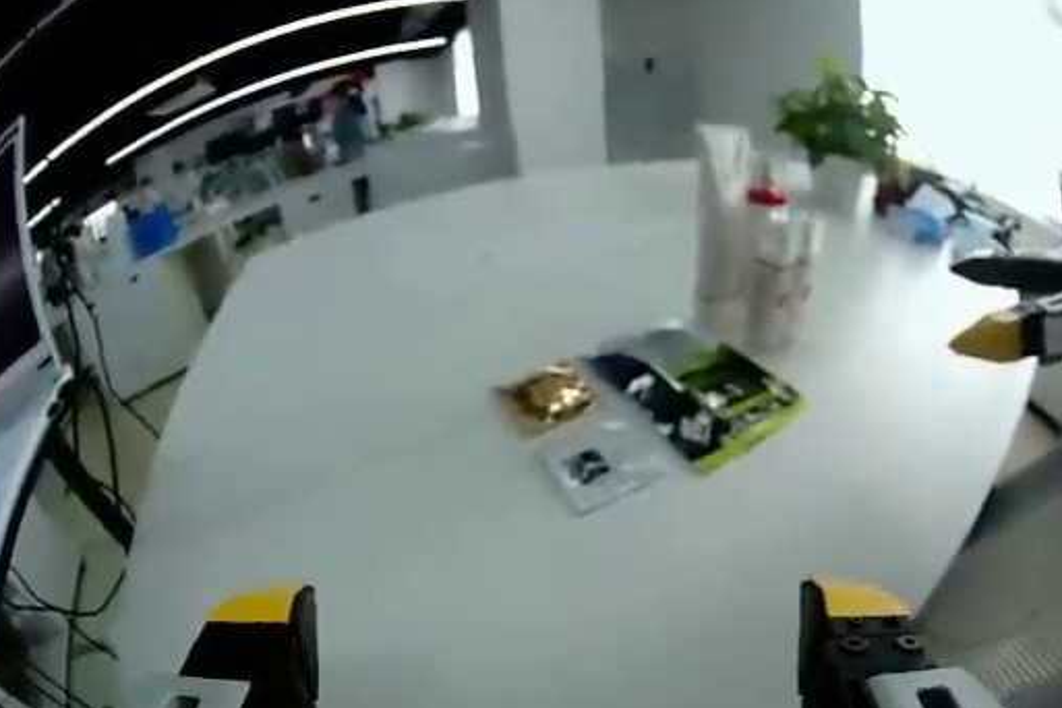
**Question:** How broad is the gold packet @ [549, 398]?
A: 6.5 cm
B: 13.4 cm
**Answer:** A

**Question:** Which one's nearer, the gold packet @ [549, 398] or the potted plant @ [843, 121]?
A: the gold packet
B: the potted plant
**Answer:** A

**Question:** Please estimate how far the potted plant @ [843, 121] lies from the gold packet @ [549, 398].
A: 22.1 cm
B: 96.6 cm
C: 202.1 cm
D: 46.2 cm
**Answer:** B

